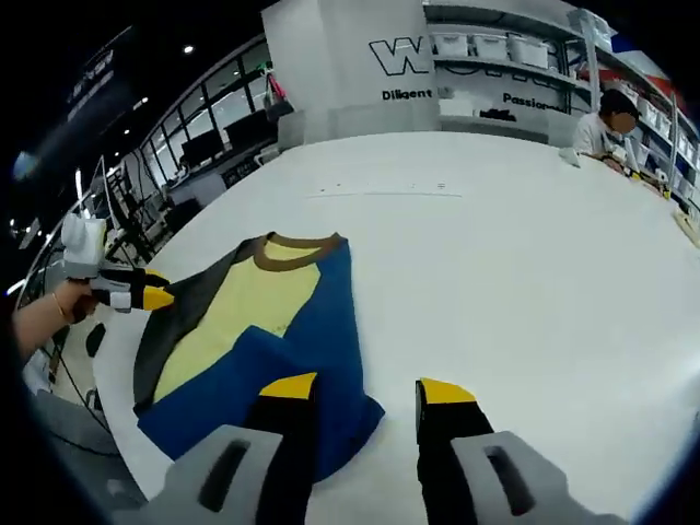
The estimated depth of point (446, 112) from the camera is 1430 millimeters.
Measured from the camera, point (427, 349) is 170 millimeters away.
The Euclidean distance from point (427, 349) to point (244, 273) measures 246 millimeters.
